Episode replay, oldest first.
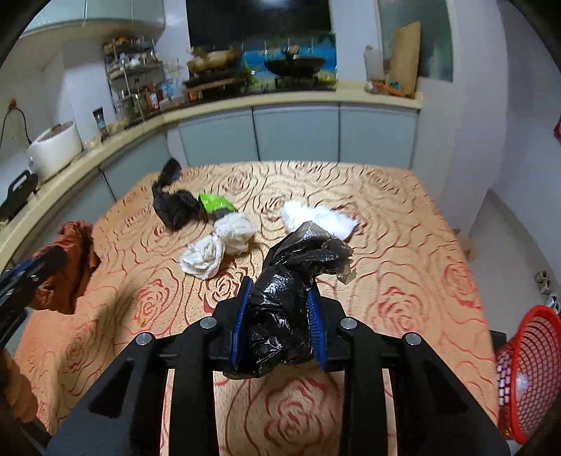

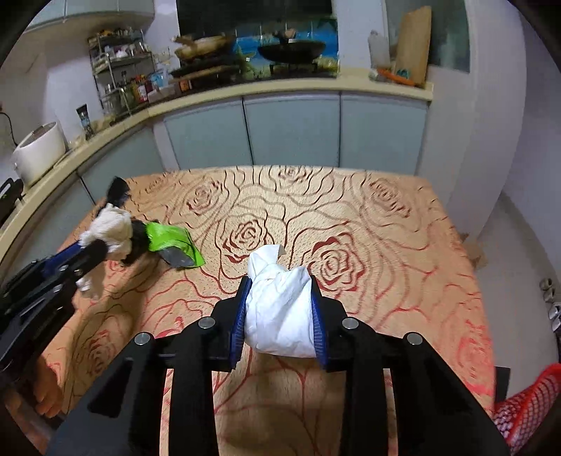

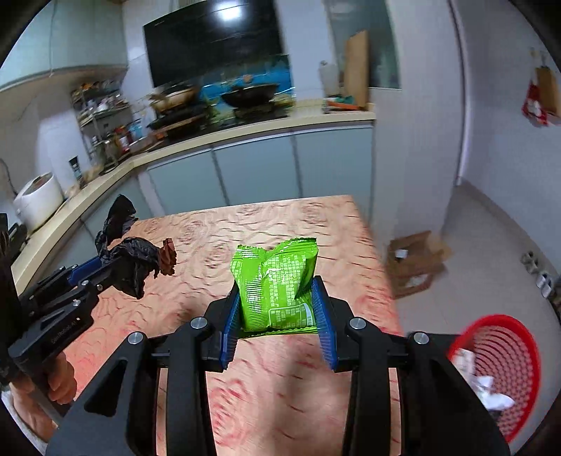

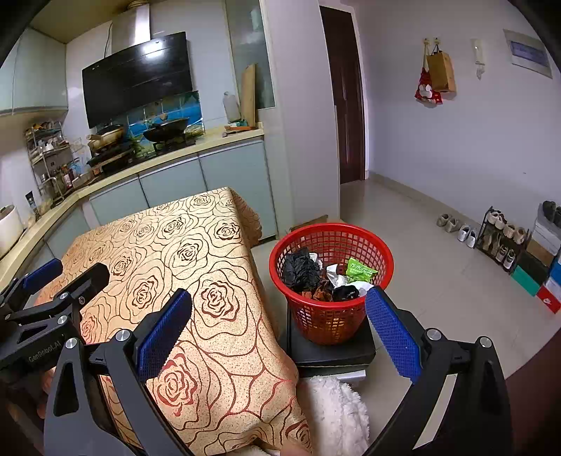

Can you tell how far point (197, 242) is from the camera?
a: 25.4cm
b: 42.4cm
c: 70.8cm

b: 42.4cm

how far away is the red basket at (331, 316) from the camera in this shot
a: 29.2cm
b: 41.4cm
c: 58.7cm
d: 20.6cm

a: 29.2cm

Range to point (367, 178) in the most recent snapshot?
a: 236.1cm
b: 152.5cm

a: 236.1cm

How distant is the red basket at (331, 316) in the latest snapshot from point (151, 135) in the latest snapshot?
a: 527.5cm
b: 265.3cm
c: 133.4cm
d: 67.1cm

c: 133.4cm

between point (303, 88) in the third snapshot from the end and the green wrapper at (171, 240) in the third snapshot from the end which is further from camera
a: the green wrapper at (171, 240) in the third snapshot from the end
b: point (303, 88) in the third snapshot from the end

b: point (303, 88) in the third snapshot from the end

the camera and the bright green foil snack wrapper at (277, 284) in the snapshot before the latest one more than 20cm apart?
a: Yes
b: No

b: No

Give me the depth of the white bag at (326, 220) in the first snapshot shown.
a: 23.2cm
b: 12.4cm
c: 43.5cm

a: 23.2cm

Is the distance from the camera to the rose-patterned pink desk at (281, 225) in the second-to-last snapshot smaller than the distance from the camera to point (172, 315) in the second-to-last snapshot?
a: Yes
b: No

b: No

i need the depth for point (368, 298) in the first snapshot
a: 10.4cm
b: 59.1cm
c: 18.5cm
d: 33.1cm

c: 18.5cm

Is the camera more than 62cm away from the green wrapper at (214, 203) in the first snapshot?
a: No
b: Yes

a: No

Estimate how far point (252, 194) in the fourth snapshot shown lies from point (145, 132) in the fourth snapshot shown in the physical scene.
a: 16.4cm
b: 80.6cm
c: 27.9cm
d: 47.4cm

b: 80.6cm

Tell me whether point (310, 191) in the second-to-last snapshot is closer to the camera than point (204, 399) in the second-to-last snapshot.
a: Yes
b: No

b: No

